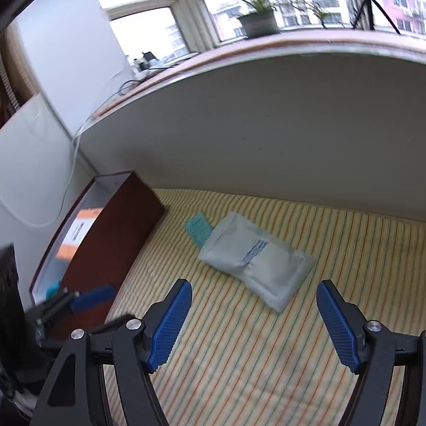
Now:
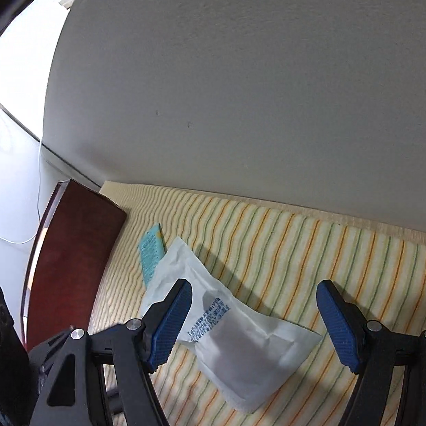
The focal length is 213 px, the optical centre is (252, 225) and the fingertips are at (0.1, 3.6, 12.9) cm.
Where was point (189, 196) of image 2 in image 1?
[229, 196]
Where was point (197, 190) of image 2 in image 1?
[235, 193]
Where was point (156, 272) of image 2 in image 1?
[213, 232]
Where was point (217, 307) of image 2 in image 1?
[260, 241]
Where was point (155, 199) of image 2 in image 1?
[197, 198]
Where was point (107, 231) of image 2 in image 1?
[148, 219]
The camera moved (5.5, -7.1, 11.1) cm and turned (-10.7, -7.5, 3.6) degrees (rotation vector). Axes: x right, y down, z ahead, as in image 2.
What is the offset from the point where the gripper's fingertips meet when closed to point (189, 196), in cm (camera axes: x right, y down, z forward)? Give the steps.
Same point in image 1: (229, 196)
Lens distortion: small
Corrected for the turn = (229, 196) rotated by (10.7, 7.5, -3.6) degrees = (254, 155)
Disparity in x = 254 − 189 = 65 px
Pixels from centre = 254 − 252 = 2 px
Depth = (focal length × move right − pixels from centre × move ahead) ÷ disparity = (213 × 5.5 − 2 × 11.1) ÷ 65 = (1171.5 − 22.2) ÷ 65 = 1149.3 ÷ 65 = 17.7 cm
Right of the camera ≈ -5.5 cm
Down from the camera ≈ -2.6 cm
From the fingertips = (right, down, depth) − fingertips = (-5.5, -2.6, 17.7) − (0.1, 3.6, 12.9) = (-5.6, -6.2, 4.8) cm
Is that point where the fingertips would close? no
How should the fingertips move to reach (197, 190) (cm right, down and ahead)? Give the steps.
Same point in image 1: (235, 193)
Lens distortion: small
Corrected for the turn = (235, 193) rotated by (10.7, 7.5, -3.6) degrees = (259, 151)
Disparity in x = 259 − 197 = 62 px
Pixels from centre = 259 − 252 = 7 px
Depth = (focal length × move right − pixels from centre × move ahead) ÷ disparity = (213 × 5.5 − 7 × 11.1) ÷ 62 = (1171.5 − 77.7) ÷ 62 = 1093.8 ÷ 62 = 17.6 cm
Right of the camera ≈ -4.8 cm
Down from the camera ≈ -3.0 cm
From the fingertips = (right, down, depth) − fingertips = (-4.8, -3.0, 17.6) − (0.1, 3.6, 12.9) = (-4.9, -6.6, 4.7) cm
Is that point where the fingertips would close? no
